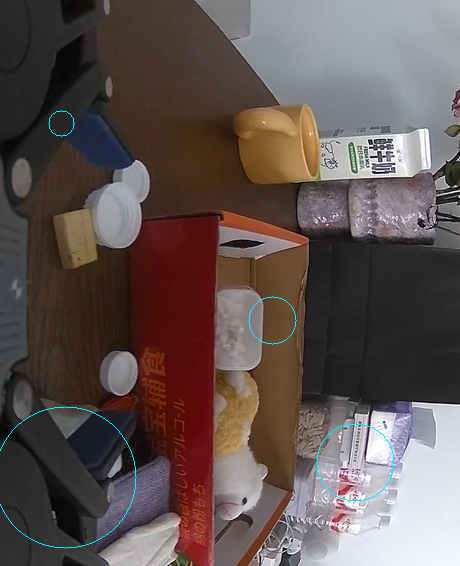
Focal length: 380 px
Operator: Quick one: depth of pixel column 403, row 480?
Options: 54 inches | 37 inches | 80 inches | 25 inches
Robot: 25 inches
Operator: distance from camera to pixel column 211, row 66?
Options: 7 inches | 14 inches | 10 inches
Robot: 14 inches
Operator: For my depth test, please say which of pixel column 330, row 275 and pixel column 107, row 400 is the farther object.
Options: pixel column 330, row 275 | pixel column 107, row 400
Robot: pixel column 330, row 275
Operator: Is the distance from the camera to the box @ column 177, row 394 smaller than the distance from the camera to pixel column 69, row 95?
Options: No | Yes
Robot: No
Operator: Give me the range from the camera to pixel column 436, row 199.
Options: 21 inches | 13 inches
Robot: 21 inches
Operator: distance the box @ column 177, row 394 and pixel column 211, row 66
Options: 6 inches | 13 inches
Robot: 13 inches
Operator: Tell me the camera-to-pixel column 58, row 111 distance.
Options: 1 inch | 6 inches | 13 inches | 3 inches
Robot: 3 inches
